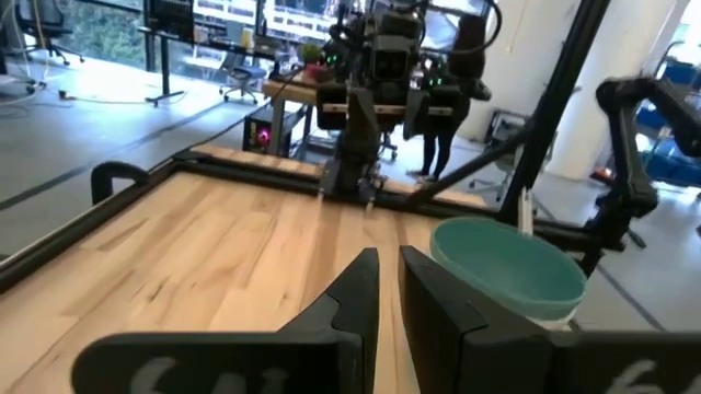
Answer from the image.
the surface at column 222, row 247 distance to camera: 1.8 feet
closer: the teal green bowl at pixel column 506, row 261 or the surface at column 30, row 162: The teal green bowl at pixel column 506, row 261
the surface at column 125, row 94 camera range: 13.6 feet
